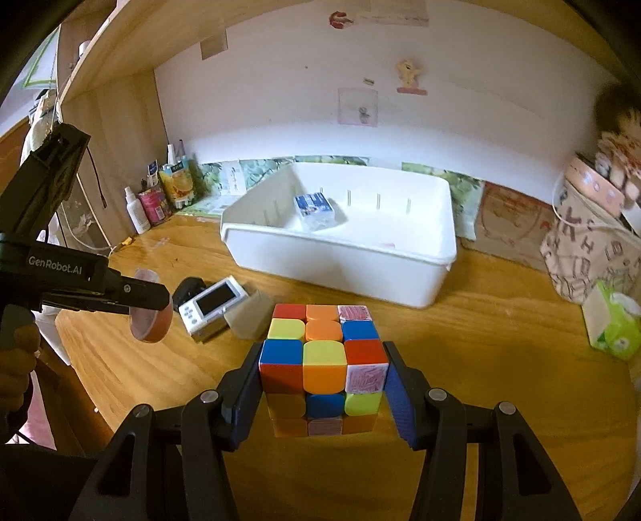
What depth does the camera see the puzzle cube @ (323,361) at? 3.8 in
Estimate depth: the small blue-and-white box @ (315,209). 16.2 in
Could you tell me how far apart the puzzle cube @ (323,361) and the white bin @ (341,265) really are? 7.5 in
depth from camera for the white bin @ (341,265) 11.0 in
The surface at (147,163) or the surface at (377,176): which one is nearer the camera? The surface at (377,176)
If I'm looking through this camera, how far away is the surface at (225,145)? 19.2 in
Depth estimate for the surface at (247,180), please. 21.3 in
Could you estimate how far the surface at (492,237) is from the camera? 15.1 in
